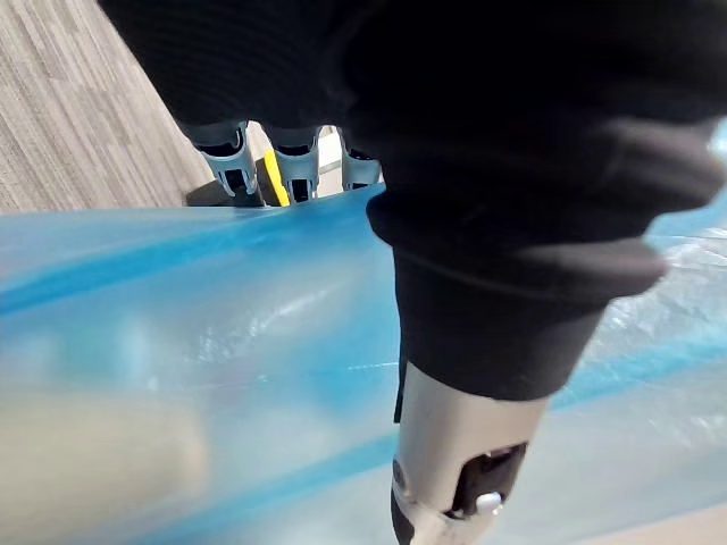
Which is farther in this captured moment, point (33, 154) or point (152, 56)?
point (33, 154)

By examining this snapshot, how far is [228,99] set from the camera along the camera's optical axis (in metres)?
0.080

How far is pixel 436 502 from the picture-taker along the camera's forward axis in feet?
0.269

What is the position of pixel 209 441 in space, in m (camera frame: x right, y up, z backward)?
(-0.071, -0.069, -0.150)

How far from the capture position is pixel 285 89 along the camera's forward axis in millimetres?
72

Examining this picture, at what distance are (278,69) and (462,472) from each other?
93mm

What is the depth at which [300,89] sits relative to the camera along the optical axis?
0.070m

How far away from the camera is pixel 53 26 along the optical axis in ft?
2.843

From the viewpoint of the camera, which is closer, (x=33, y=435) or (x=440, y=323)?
(x=440, y=323)

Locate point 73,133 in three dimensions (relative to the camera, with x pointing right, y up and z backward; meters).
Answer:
(-0.742, 0.372, -0.851)

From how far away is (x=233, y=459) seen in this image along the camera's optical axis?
0.152 metres

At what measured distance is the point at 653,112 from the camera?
0.156 ft

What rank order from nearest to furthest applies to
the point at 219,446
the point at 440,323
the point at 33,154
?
the point at 440,323 < the point at 219,446 < the point at 33,154

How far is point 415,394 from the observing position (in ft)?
0.240

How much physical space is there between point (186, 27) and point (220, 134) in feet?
0.141

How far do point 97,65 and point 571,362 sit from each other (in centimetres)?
139.4

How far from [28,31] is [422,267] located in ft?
4.126

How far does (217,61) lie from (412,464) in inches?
3.82

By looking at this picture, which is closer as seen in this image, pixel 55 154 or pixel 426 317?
pixel 426 317

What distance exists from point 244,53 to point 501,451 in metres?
0.096

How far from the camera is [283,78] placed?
6.9cm

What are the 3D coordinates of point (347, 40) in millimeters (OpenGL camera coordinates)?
(-4, 38, -53)

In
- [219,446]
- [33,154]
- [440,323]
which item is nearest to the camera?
[440,323]
